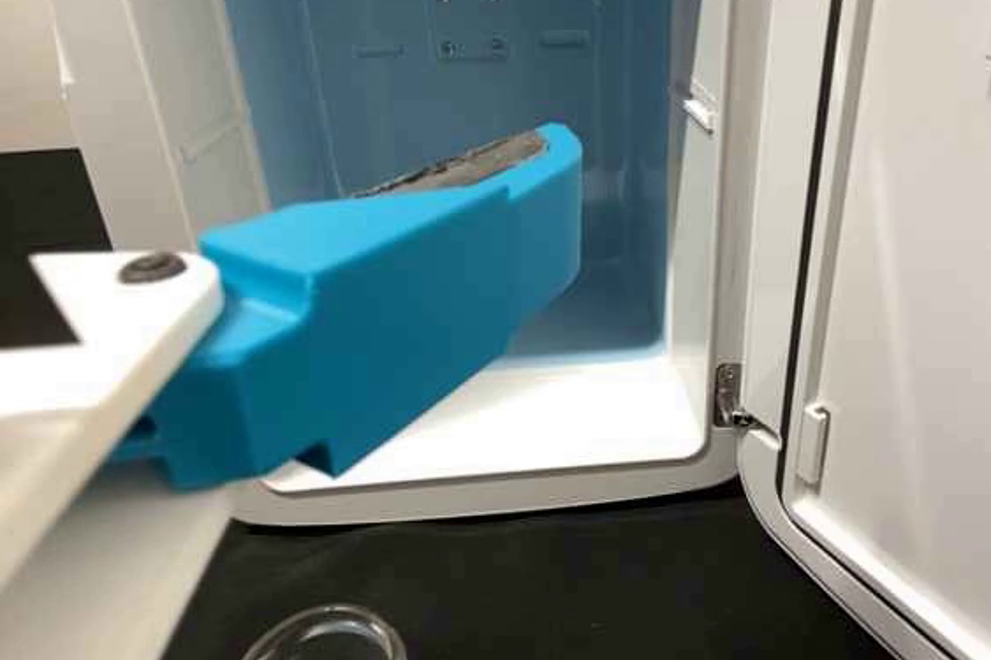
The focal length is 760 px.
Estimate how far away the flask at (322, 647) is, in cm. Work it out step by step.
Actual size ~ 5.6 cm
Edge pixels: (250, 647), (403, 647)
Size in pixels = 403 - 250 = 153 px
Distance = focal length * actual size / size in pixels = 760 * 5.6 / 153 = 27.8 cm
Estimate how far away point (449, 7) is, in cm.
42.8
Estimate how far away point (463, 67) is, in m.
0.445
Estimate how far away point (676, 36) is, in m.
0.344
